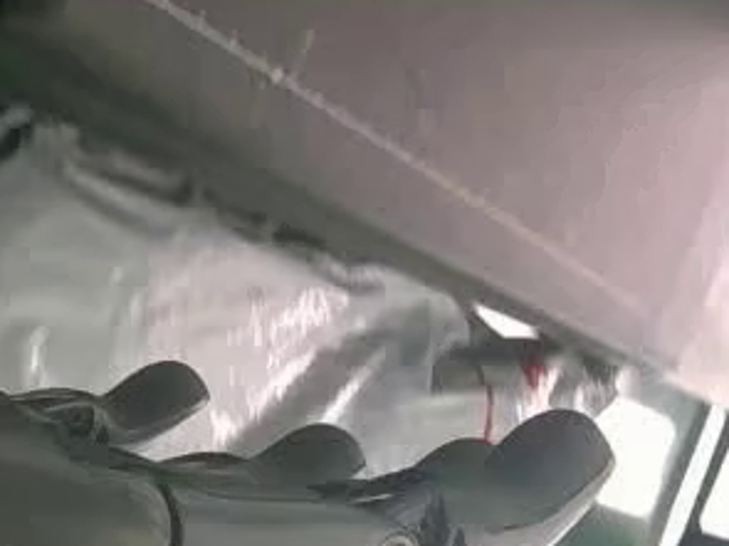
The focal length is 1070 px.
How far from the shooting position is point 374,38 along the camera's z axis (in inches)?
9.47

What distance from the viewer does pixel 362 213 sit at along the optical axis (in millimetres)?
264

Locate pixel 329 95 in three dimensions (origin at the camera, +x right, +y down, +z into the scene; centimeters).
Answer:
(-0.8, -4.0, 23.6)

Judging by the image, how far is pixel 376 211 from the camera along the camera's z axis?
268mm

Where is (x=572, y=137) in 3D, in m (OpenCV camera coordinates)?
(0.063, -0.042, 0.326)

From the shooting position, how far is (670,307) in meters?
0.435

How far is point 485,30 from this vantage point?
27.3 cm

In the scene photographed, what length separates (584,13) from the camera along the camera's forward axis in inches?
12.13

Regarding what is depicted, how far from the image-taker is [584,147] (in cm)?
33.6

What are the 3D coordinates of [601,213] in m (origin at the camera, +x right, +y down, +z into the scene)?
(0.079, -0.020, 0.360)

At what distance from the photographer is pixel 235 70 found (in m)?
0.213

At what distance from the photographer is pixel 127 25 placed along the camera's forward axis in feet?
0.616
